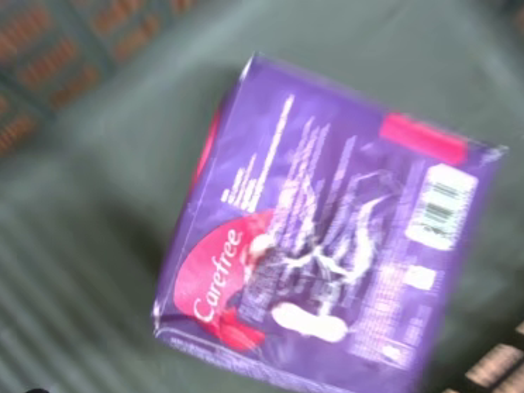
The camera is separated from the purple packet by 18.8 cm.
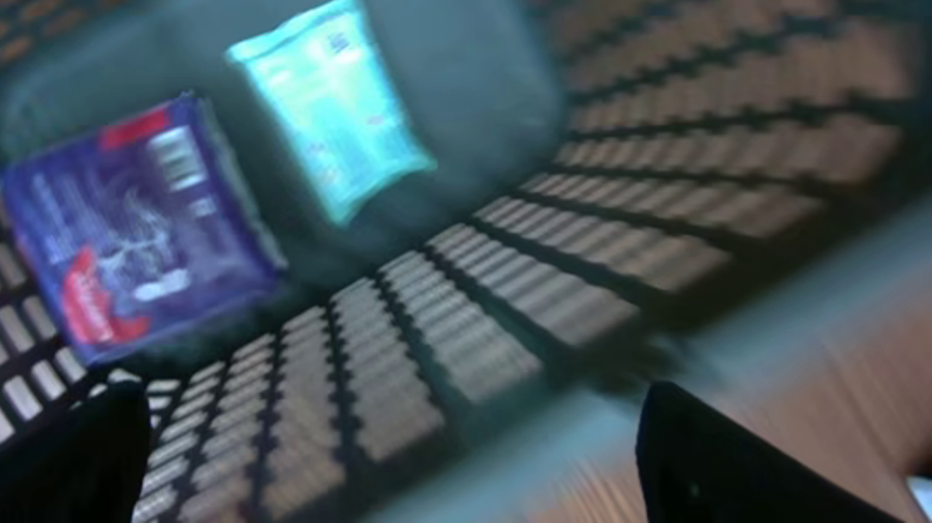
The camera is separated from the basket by 28.8 cm.
